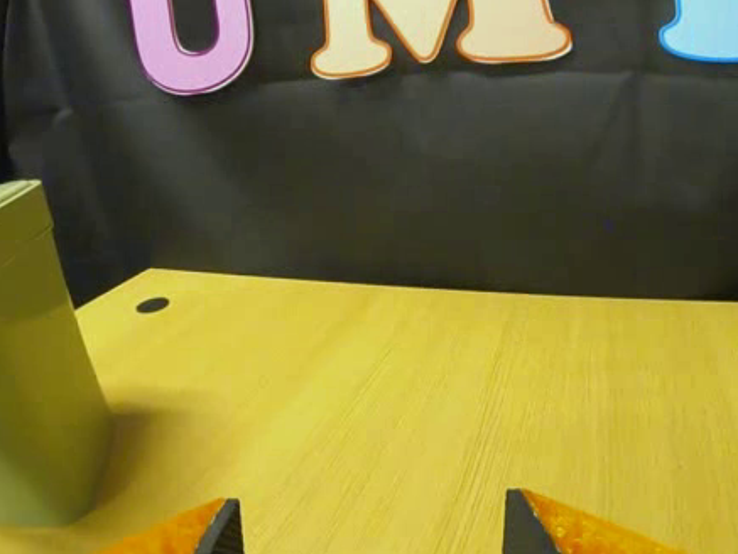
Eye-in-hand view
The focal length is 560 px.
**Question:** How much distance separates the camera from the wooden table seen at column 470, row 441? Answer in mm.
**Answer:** That's 417 mm.

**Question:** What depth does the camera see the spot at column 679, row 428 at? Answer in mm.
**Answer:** 392 mm, roughly.

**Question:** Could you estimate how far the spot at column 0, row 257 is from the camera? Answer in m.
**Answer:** The depth is 0.301 m.

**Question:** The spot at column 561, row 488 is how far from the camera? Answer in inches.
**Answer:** 13.8 in or so.

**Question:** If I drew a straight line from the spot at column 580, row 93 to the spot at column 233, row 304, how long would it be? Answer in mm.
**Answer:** I'd say 540 mm.

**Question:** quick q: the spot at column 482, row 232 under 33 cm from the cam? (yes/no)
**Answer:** no

